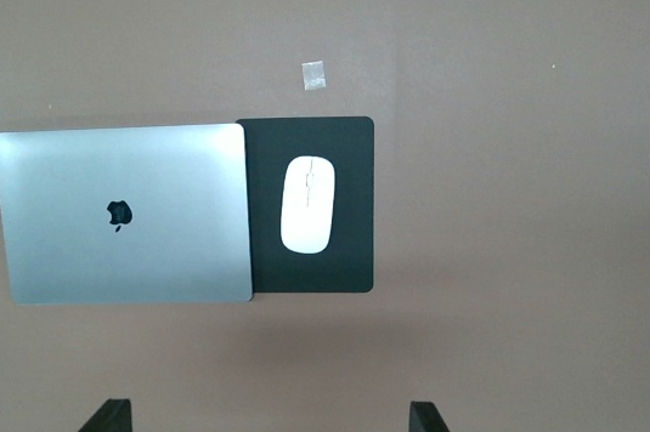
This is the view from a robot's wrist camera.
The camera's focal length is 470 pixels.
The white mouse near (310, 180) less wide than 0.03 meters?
no

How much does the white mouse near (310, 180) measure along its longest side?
11.3 centimeters

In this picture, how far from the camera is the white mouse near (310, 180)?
54.2 centimeters

